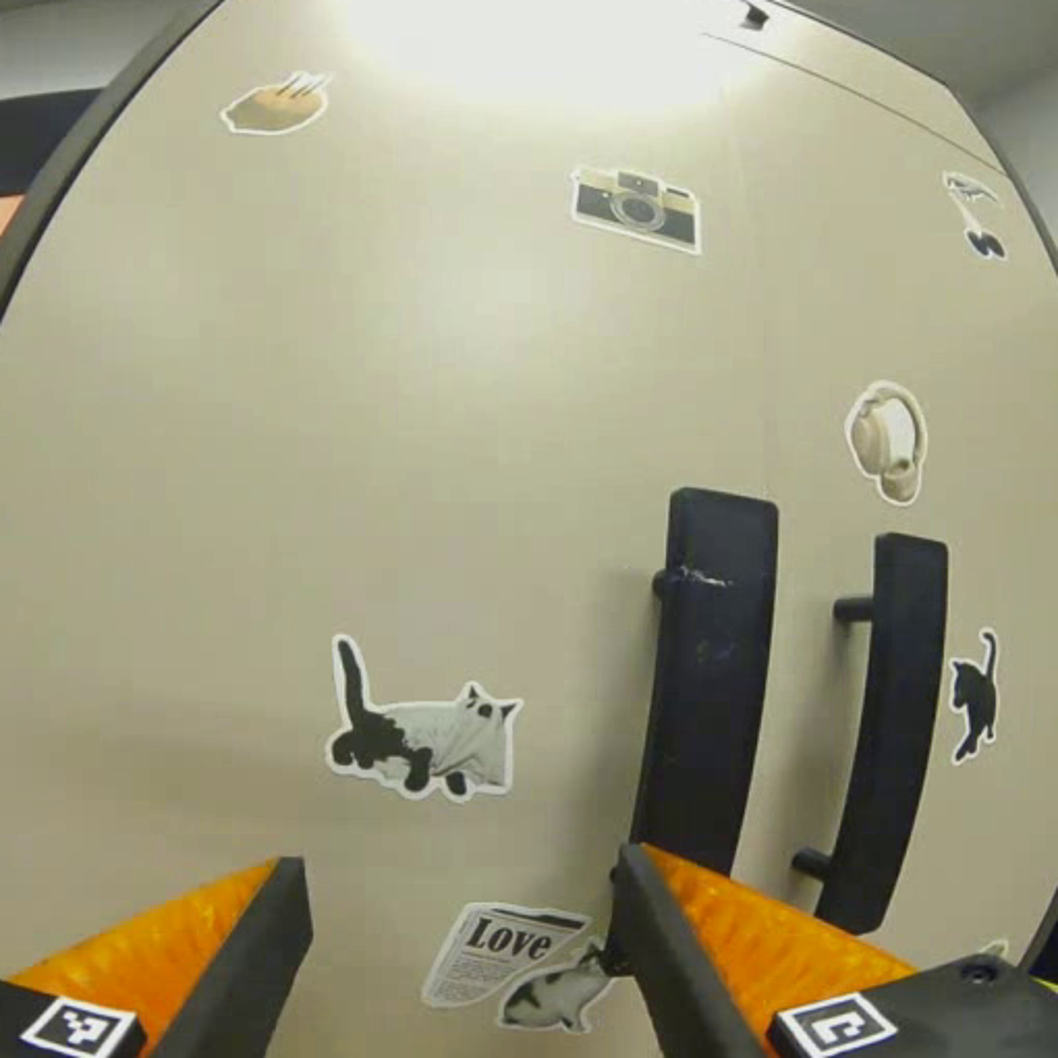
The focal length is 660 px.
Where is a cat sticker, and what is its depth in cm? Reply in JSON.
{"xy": [424, 745], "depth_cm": 18.1}
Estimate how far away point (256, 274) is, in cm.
18.6
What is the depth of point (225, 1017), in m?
0.081
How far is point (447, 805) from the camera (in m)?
0.180
